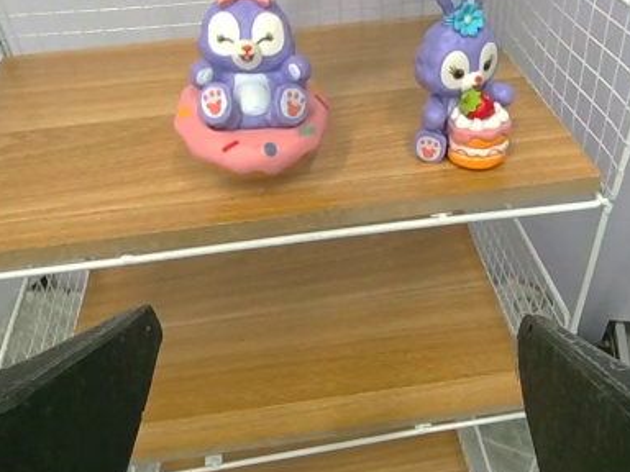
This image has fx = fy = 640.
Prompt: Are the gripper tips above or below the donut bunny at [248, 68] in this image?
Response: below

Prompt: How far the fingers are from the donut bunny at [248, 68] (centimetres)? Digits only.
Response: 13.3

